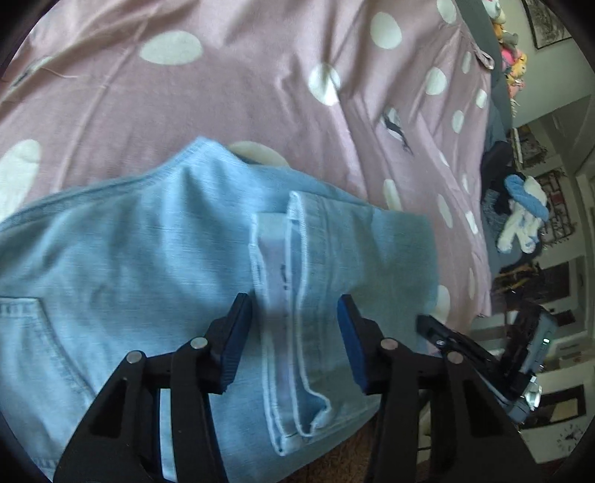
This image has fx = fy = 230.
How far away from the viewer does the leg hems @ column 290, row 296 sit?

Approx. 5 inches

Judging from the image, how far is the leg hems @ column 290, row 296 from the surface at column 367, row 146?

Approx. 9 inches

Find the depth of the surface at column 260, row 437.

Approx. 4 inches

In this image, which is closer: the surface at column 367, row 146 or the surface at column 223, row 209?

The surface at column 223, row 209

